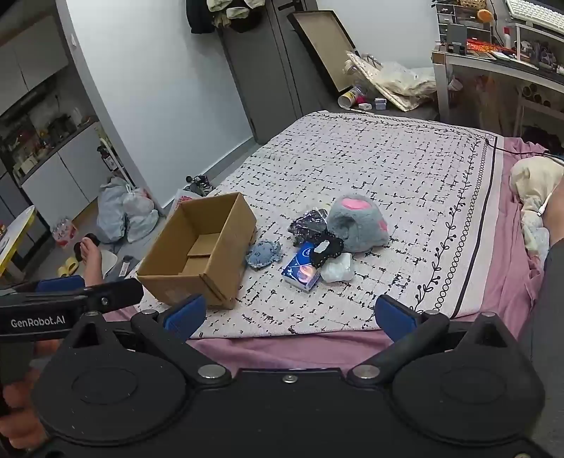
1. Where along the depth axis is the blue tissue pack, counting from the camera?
39.2 cm
